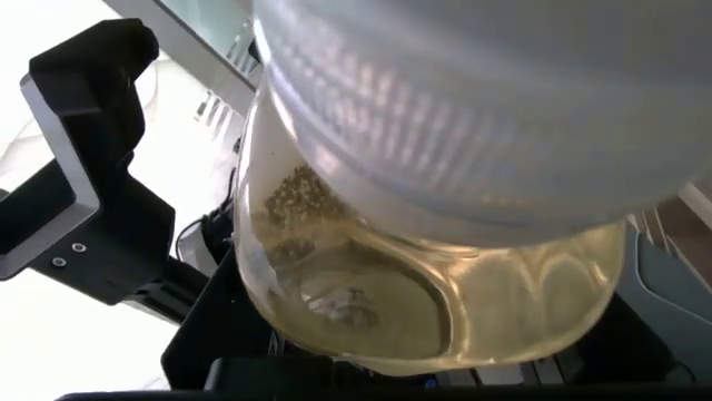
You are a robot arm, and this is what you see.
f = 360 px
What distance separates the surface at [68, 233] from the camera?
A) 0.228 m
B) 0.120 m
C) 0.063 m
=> A
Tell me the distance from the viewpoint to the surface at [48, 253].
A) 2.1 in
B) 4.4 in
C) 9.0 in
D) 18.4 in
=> C
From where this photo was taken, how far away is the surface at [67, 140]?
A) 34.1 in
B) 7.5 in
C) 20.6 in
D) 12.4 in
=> B
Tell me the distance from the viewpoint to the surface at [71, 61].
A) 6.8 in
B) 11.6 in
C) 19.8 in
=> A
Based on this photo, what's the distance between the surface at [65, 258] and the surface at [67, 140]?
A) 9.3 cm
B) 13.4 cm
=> A
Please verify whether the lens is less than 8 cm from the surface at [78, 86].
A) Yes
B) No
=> B
